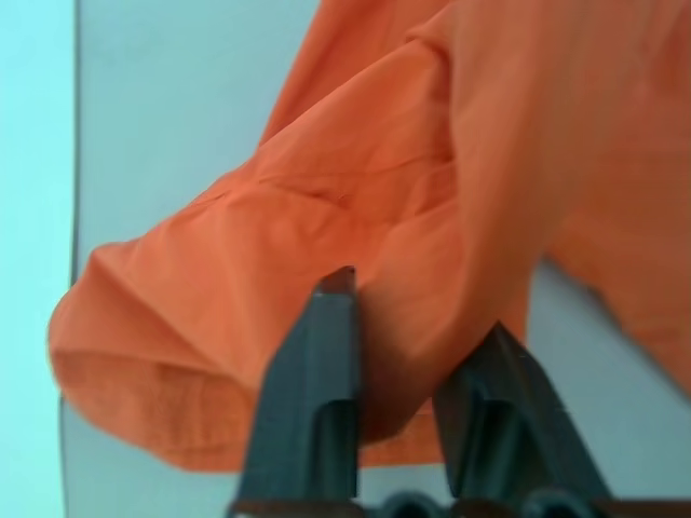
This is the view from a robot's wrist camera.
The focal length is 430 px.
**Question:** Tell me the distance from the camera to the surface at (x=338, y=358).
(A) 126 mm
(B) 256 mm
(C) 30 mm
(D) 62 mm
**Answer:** D

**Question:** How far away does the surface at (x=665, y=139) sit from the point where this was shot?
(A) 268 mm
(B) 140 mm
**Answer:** B

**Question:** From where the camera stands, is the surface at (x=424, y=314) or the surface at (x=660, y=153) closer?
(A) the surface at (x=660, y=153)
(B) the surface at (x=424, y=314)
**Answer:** B

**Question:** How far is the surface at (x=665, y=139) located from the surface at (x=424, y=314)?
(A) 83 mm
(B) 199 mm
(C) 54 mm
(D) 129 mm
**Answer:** D

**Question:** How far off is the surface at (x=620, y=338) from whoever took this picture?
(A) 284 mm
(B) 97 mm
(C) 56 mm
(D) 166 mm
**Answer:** D

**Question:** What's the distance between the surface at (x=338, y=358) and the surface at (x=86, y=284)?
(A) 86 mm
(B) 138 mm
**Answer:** B

